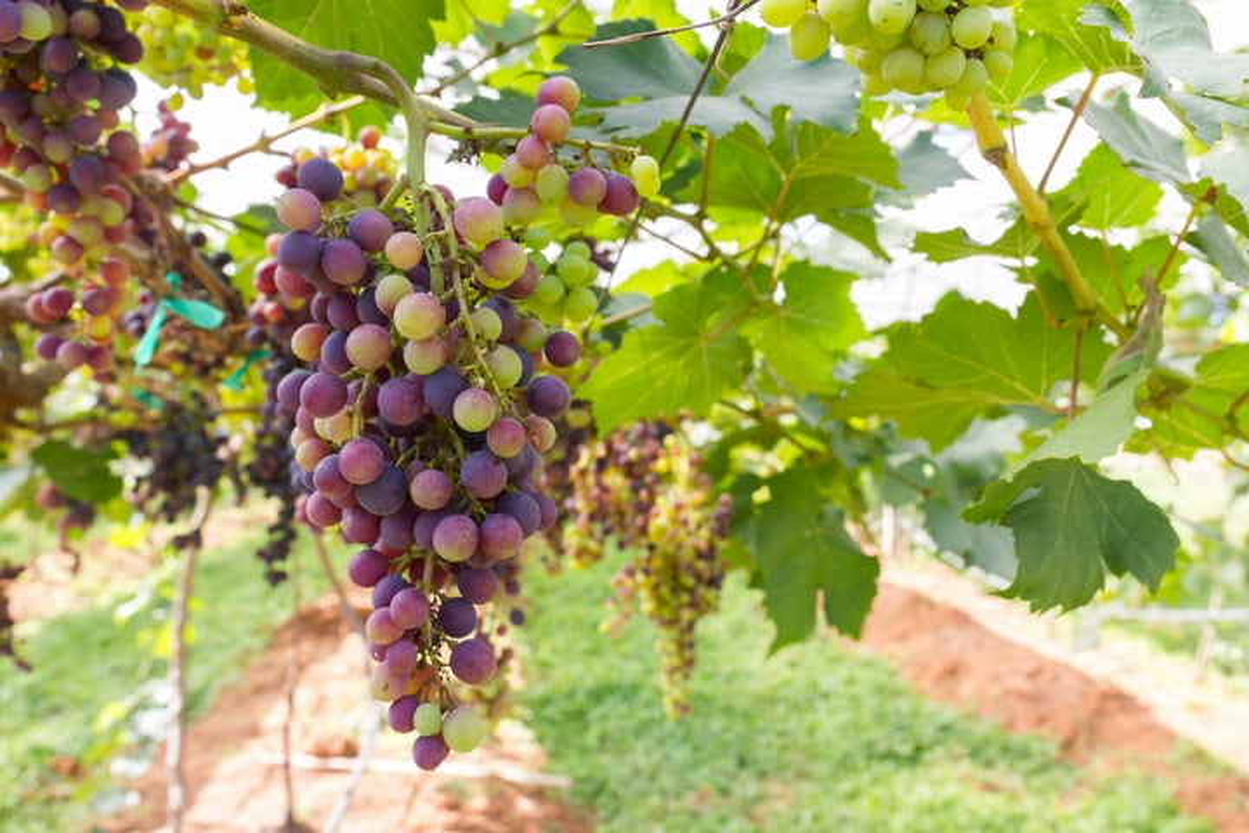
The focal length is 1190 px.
Prompt: Range to the green teal tie on vine located at (183, 309)?
(A) 27.2 inches
(B) 40.6 inches
Response: A

Prompt: What's the distance to the grape stem located at (1038, 214) from the camera position?
(A) 12.3 inches
(B) 21.4 inches
(C) 37.2 inches
(D) 7.0 inches
Response: B

Prompt: Tell me which of the large green leaf located at (967, 368) and the grape leaf located at (713, 103) is more distant from the lens.
(A) the large green leaf
(B) the grape leaf
Response: A

